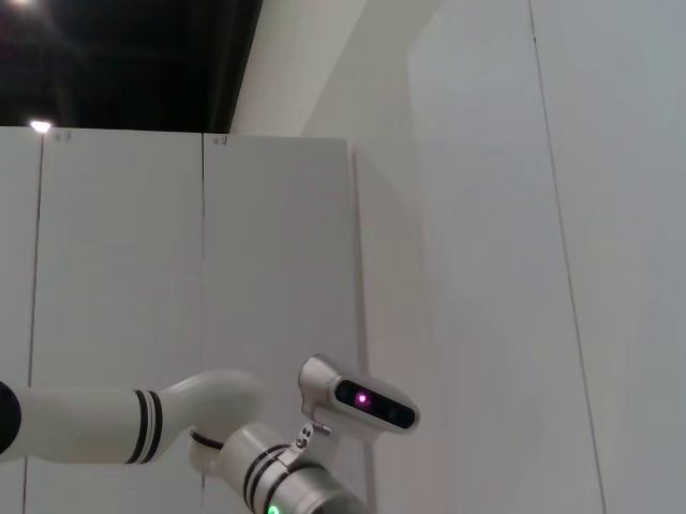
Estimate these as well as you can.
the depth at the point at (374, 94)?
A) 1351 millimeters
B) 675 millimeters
A
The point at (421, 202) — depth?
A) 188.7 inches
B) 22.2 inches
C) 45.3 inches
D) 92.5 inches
C
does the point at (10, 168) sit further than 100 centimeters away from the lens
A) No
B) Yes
B
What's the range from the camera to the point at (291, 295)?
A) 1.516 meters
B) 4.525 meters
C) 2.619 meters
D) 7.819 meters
A
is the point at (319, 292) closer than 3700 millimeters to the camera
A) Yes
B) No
A
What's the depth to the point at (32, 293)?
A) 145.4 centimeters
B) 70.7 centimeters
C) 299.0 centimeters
A
